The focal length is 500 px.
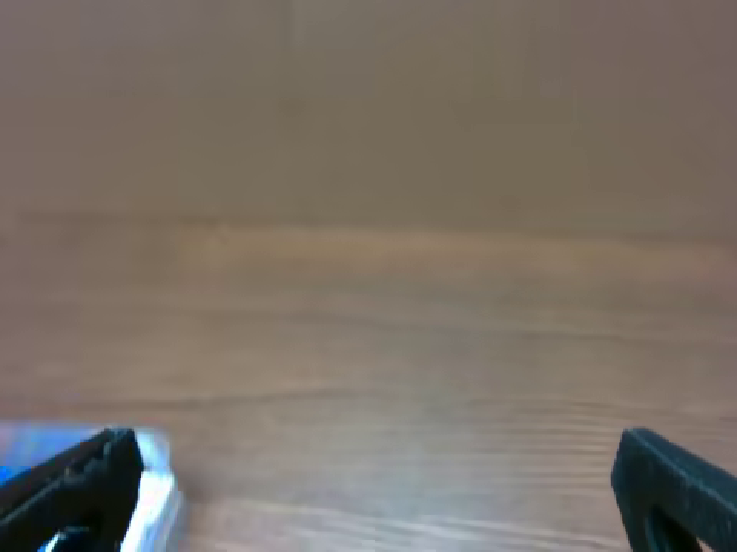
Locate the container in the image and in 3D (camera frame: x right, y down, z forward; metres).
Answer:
(157, 476), at (-0.174, 0.165, 0.410)

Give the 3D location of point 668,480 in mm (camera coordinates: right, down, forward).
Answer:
(46, 32, 76)

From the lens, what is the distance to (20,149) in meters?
0.649

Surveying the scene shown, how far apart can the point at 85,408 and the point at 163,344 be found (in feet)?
0.323

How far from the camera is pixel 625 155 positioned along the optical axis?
22.32 inches

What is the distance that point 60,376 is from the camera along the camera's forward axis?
1.744ft

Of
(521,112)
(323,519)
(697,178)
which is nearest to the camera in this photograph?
(323,519)

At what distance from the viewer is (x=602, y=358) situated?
526mm

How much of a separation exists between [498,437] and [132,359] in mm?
393

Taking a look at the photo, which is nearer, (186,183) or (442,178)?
(442,178)

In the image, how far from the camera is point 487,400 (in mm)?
497

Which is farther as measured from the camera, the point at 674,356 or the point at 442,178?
the point at 442,178

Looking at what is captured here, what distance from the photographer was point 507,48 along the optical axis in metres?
0.496

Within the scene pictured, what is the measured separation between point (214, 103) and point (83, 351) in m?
0.317

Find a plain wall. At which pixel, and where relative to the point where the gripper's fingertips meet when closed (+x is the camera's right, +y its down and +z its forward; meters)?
[375,108], offset (0.008, -0.222, 0.460)

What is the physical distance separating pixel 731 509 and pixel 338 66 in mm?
533

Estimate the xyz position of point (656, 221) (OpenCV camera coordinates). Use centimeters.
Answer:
(36.7, -6.9, 62.9)

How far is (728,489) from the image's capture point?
67 millimetres

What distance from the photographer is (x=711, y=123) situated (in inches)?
20.84
